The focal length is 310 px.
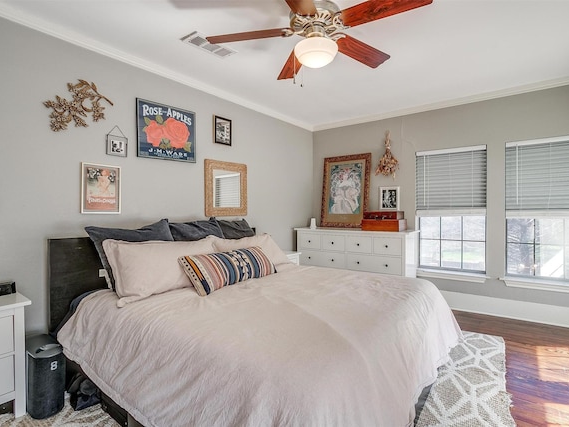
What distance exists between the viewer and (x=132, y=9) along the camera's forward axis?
2018 millimetres

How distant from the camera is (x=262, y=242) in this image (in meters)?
2.86

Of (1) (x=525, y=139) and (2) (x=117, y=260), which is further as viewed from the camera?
(1) (x=525, y=139)

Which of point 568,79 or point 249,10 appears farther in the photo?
point 568,79

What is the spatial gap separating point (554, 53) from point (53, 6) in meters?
3.81

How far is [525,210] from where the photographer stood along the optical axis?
133 inches

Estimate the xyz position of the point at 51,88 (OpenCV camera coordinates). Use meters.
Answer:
(-1.67, -0.90, 2.23)

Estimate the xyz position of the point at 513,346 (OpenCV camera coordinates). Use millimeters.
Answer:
(2051, 1191, 2753)

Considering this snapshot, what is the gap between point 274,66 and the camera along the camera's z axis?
2.81m

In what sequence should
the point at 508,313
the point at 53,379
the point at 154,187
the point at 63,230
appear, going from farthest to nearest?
the point at 508,313 → the point at 154,187 → the point at 63,230 → the point at 53,379

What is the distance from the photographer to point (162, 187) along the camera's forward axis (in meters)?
2.89

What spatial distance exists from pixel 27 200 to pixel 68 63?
3.46 feet

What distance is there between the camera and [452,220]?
3.90 metres

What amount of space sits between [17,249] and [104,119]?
113 centimetres

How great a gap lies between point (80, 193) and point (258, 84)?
196cm

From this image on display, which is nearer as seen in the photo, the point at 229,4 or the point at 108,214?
the point at 229,4

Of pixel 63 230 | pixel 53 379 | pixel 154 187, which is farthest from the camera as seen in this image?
pixel 154 187

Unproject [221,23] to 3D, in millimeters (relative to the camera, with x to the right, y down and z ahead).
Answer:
(-440, -1329, 2168)

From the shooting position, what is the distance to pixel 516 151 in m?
3.42

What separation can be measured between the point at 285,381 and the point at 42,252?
2065 mm

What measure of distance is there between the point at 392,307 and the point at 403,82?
245 centimetres

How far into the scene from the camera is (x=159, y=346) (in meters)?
1.44

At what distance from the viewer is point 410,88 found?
132 inches
